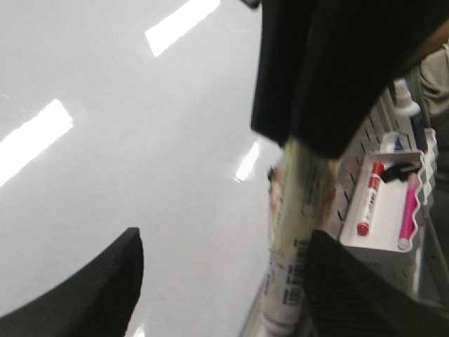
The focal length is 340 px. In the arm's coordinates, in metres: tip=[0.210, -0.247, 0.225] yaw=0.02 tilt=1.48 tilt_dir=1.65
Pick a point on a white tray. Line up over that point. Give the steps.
White tray: pixel (351, 228)
Spot straight below the gripper: (265, 310)
Offset right in the picture ~ 0.044 m
Offset up in the picture ~ 0.285 m
Picture right, in the arm's axes = (cos(yaw), sin(yaw)) = (cos(0.02), sin(0.02)) = (1.000, 0.020)
Picture up, in the arm's axes = (-sin(yaw), cos(yaw)) = (-0.020, 1.000)
Move = offset right * picture right + offset up * picture up = 0.044 * (1.000, 0.020) + 0.285 * (-0.020, 1.000) = (0.038, 0.286) m
New position = tip + move = (0.210, -0.247) + (0.038, 0.286) = (0.248, 0.039) m
Length of the move = sqrt(0.038**2 + 0.286**2) = 0.289 m
Already lined up (within 0.02 m)? 0.289 >= 0.02, so no
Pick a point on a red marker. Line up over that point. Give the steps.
Red marker: pixel (370, 200)
Spot straight below the gripper: (265, 310)
Offset right in the picture ~ 0.087 m
Offset up in the picture ~ 0.330 m
Picture right, in the arm's axes = (cos(yaw), sin(yaw)) = (cos(0.02), sin(0.02)) = (1.000, 0.020)
Picture up, in the arm's axes = (-sin(yaw), cos(yaw)) = (-0.020, 1.000)
Move = offset right * picture right + offset up * picture up = 0.087 * (1.000, 0.020) + 0.330 * (-0.020, 1.000) = (0.080, 0.332) m
New position = tip + move = (0.210, -0.247) + (0.080, 0.332) = (0.290, 0.085) m
Length of the move = sqrt(0.080**2 + 0.332**2) = 0.342 m
Already lined up (within 0.02 m)? 0.342 >= 0.02, so no
